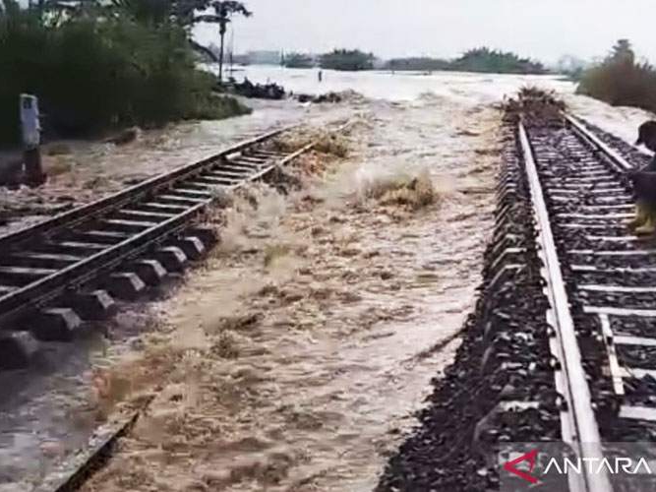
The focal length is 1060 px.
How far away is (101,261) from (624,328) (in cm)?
415

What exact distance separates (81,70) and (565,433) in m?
19.4

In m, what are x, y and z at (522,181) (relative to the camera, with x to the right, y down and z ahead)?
(2.40, -0.79, 13.07)

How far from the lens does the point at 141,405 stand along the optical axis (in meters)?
5.74

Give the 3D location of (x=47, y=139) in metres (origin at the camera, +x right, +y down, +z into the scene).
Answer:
(-5.60, -2.13, 21.23)

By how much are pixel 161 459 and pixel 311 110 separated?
30172 millimetres

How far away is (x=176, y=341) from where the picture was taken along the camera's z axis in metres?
7.14

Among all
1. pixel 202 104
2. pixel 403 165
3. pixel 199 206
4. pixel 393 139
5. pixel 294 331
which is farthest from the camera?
pixel 202 104

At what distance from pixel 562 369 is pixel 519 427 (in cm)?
61

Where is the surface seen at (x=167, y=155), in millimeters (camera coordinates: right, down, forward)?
(-2990, -1678, 19797)

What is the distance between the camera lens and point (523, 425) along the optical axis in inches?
165

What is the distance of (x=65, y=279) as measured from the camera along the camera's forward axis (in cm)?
756

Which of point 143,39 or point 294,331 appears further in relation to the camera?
point 143,39

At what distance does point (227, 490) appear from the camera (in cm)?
467

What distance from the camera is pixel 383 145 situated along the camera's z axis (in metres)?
23.0

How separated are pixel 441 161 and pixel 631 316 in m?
13.4

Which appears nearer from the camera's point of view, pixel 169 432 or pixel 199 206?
pixel 169 432

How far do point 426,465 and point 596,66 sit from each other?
43.4m

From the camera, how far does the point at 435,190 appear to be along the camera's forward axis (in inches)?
568

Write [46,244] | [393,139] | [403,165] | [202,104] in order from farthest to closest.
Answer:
[202,104], [393,139], [403,165], [46,244]

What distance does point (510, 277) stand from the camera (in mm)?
7080

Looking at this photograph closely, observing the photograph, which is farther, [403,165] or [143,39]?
[143,39]

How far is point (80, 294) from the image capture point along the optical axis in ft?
24.9
